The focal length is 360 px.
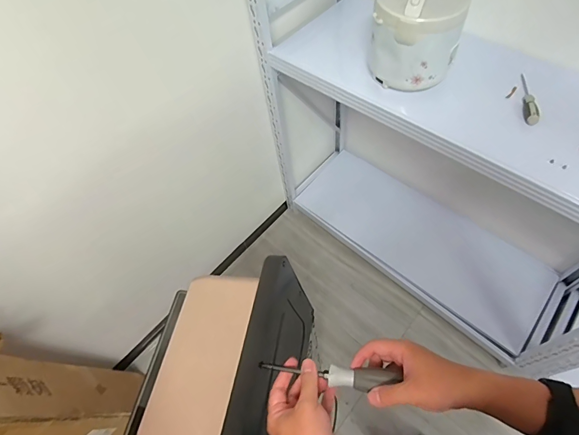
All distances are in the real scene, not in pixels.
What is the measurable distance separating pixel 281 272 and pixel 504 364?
4.045 feet

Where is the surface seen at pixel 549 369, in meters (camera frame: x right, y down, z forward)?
(0.882, 0.512, 1.165)

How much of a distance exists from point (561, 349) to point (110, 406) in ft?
4.453

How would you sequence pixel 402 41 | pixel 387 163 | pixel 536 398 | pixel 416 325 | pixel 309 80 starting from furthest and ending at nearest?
pixel 387 163
pixel 416 325
pixel 309 80
pixel 402 41
pixel 536 398

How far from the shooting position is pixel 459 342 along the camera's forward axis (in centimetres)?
144.8

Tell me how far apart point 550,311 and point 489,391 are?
4.202 feet

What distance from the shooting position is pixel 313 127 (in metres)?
1.657

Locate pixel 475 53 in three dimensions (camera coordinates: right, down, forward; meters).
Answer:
(0.541, -0.477, 0.985)

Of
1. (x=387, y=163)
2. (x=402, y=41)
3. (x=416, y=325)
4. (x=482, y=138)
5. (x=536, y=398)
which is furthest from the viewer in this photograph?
(x=387, y=163)

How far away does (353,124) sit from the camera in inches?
65.66

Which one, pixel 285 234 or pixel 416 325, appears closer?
pixel 416 325

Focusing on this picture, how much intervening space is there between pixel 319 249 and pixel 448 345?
720 mm

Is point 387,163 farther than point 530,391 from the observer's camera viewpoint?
Yes

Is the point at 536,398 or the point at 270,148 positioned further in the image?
the point at 270,148

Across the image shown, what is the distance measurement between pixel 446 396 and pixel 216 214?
4.676 ft

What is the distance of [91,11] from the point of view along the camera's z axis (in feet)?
3.683

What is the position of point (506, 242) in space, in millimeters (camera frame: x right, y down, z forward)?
(948, 110, 1499)

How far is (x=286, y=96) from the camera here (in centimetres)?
136.6

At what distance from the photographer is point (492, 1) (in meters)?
0.937

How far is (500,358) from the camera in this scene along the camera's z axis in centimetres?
133.7

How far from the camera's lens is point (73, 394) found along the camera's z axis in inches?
38.83

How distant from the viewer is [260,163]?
167.3 centimetres

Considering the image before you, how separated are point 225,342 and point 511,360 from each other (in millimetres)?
1245
